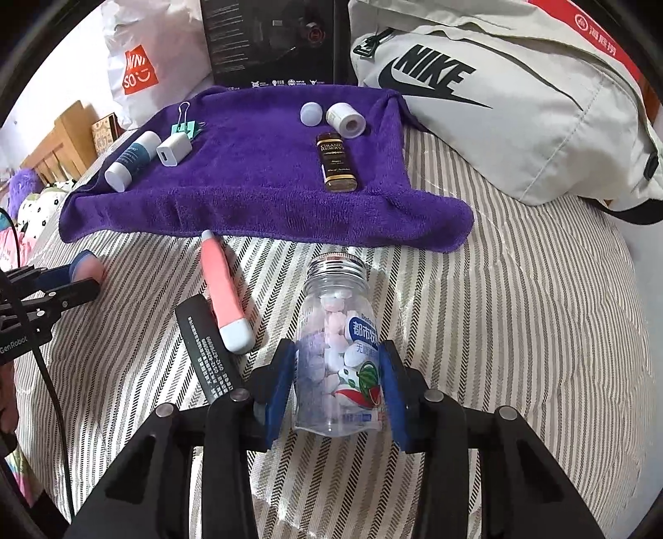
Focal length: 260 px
<question>1cm of clearance, enough for the small bottle at column 337, row 388?</question>
<answer>Nope.</answer>
<question>What distance separates the small bottle at column 337, row 388 from the camera? No need to be exact.</question>
<answer>8cm.</answer>
<question>Tell me which of the roll at column 344, row 118 and the brown Grand Reserve lighter sits nearer to the lens.</question>
<answer>The brown Grand Reserve lighter.</answer>
